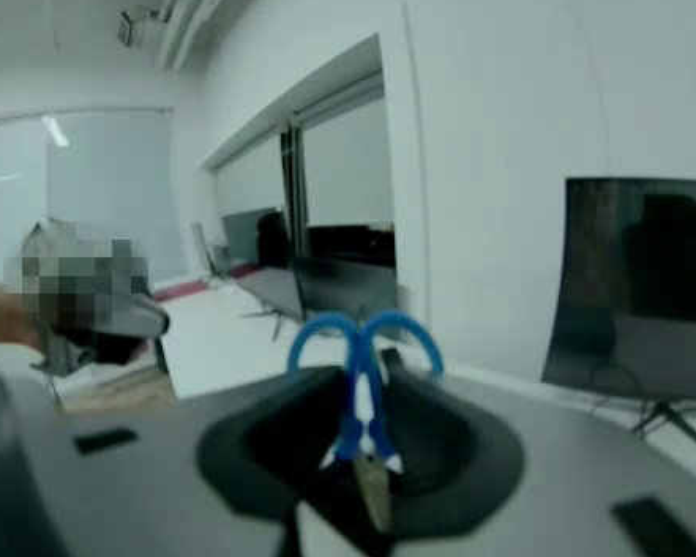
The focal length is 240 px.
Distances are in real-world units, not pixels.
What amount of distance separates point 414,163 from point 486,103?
0.253 metres

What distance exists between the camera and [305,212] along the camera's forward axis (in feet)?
4.315

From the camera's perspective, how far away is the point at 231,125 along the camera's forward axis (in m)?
1.436

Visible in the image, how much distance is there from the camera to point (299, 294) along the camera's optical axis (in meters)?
0.716

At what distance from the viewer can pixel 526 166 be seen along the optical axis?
1.433 feet

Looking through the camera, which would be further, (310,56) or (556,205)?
(310,56)

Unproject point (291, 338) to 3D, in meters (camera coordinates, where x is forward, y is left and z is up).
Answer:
(0.857, 0.207, -0.220)

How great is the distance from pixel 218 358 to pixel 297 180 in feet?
3.261

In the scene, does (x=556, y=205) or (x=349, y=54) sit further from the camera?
(x=349, y=54)

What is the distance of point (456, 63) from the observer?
448 millimetres

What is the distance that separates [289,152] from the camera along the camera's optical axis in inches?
49.43

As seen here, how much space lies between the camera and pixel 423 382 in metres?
0.094

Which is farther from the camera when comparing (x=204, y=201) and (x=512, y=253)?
(x=204, y=201)

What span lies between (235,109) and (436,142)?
153.6 cm

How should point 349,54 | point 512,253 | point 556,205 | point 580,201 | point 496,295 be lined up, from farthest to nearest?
point 349,54 → point 496,295 → point 512,253 → point 556,205 → point 580,201

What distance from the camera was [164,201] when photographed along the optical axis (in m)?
1.965

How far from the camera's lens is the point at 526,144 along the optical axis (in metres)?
0.420

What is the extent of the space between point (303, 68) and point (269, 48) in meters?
0.469

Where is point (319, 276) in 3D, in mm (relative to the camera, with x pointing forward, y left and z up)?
(926, 111, 6)

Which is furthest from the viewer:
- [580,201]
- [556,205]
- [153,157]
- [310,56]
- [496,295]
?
[153,157]

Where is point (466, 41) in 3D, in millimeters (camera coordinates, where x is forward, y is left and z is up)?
(406, -311, 624)

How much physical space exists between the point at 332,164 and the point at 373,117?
315 millimetres

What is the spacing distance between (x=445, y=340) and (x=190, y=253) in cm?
248.6
